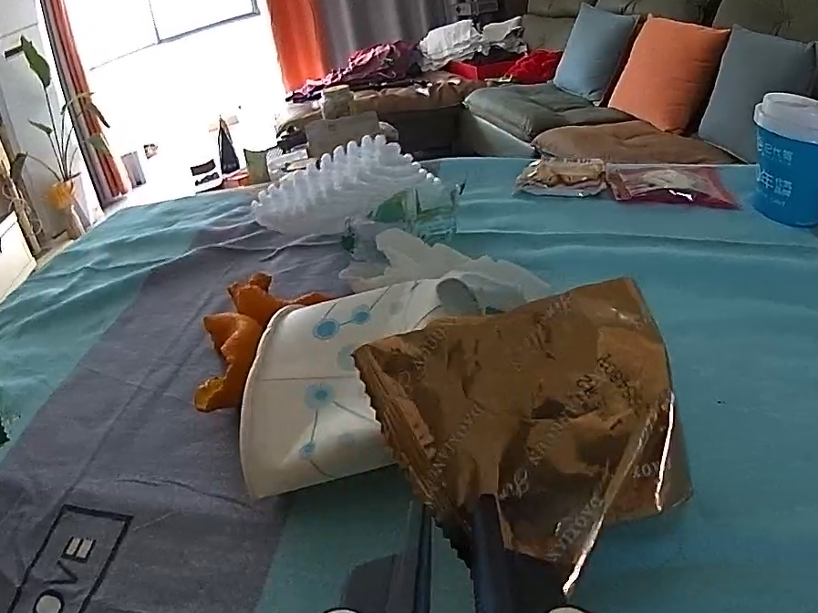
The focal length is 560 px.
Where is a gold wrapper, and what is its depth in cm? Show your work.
Pixel: (534, 406)
Edge pixels: (494, 311), (584, 566)
Apparent span = sqrt((584 - 494)**2 + (566 - 311)**2) = 270 px
Actual span ~ 6.3 cm
Distance from the camera = focal length * actual span / apparent span = 560 * 6.3 / 270 = 13.1 cm
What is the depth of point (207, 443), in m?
0.20
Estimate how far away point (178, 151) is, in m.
3.61
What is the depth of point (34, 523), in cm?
17.6
